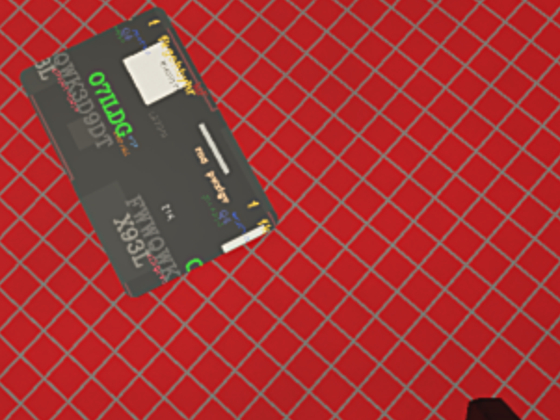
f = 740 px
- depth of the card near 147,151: 23.7 cm
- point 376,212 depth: 24.1 cm
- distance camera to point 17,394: 21.4 cm
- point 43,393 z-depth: 21.5 cm
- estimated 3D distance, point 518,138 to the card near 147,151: 11.9 cm
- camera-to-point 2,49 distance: 24.2 cm
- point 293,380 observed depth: 22.5 cm
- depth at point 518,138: 25.2 cm
